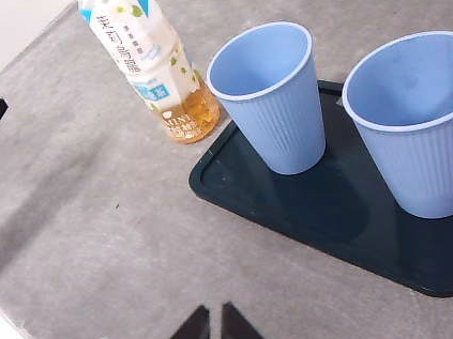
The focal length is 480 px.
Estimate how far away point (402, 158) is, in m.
0.294
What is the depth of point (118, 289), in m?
0.439
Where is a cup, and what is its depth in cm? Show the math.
Pixel: (262, 73)
Endpoints: (254, 27), (274, 171)
Apparent size = √((274 − 254)² + (171 − 27)²) = 145 px
Physical size ≈ 12.0 cm
Depth = focal length × physical size ÷ apparent size = 480 × 12.0 ÷ 145 = 39.7 cm
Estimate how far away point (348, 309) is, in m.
0.338
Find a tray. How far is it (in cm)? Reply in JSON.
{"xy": [336, 206], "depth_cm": 38.7}
